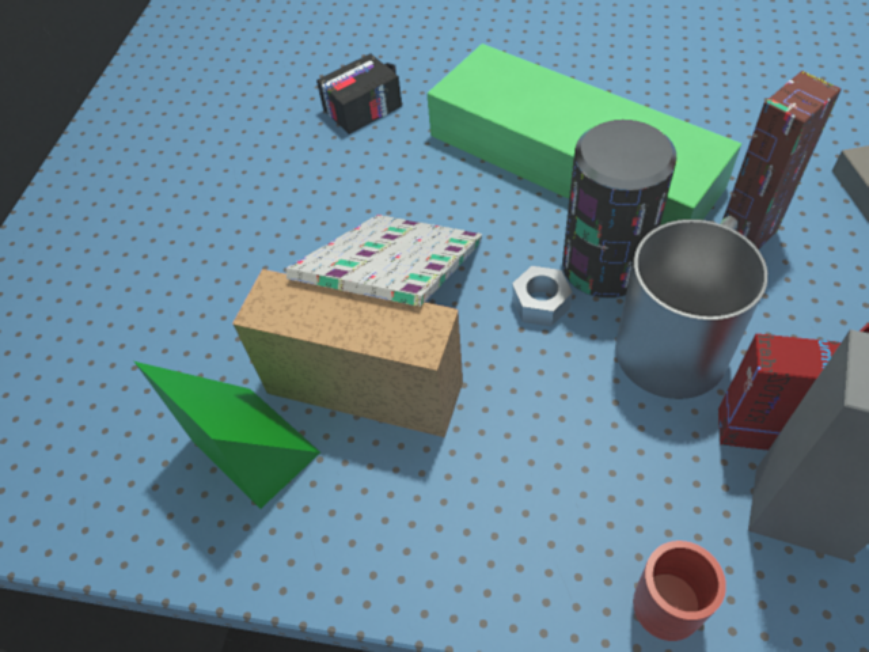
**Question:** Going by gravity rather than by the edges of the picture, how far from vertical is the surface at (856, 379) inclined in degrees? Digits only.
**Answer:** 89

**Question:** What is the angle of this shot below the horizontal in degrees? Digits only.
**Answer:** 55

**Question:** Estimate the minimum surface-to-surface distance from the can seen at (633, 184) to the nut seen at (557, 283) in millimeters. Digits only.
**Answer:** 7

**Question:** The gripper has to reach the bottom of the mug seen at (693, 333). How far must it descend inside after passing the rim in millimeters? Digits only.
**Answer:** 92

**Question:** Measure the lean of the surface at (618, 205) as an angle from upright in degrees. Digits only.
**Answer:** 0

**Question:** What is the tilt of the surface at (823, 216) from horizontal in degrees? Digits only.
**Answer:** 0

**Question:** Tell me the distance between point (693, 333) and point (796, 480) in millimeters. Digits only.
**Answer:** 102

